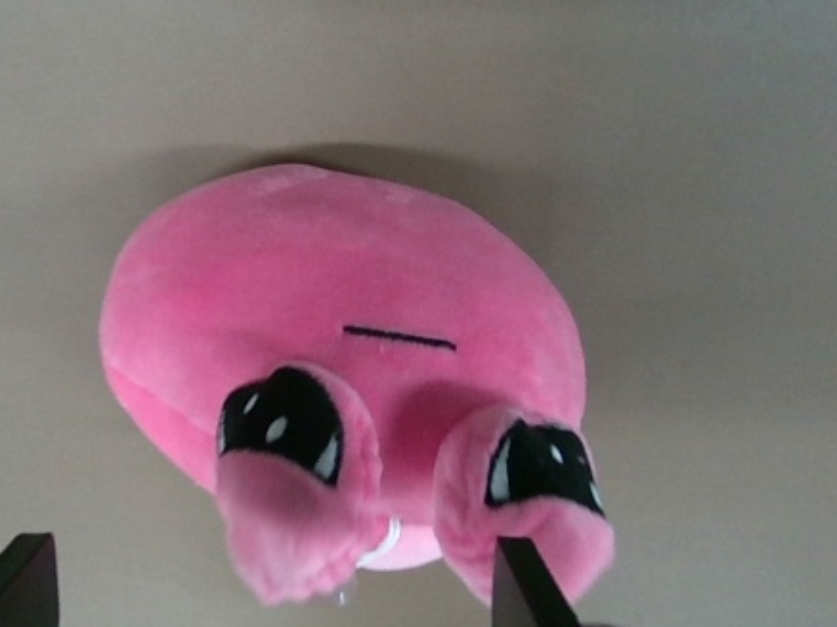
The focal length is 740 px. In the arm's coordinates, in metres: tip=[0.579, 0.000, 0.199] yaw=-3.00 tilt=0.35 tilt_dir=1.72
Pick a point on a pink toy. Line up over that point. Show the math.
Pink toy: at (335, 345)
Spot straight below the gripper: (276, 561)
Error right in the image ≈ 0.016 m
Error up in the image ≈ 0.019 m
Image right, in the arm's axes = (cos(yaw), sin(yaw)) = (cos(-3.00), sin(-3.00)) = (-0.990, -0.141)
Image up, in the arm's axes = (-sin(yaw), cos(yaw)) = (0.141, -0.990)
Move = error right * image right + error up * image up = 0.016 * (-0.990, -0.141) + 0.019 * (0.141, -0.990) = (-0.013, -0.021) m
Target = tip + move = (0.579, 0.000) + (-0.013, -0.021) = (0.566, -0.021) m
Distance to move = sqrt((-0.013)^2 + (-0.021)^2) = 0.025 m
Lined up to begin with (within 0.02 m)? 0.025 >= 0.02, so no
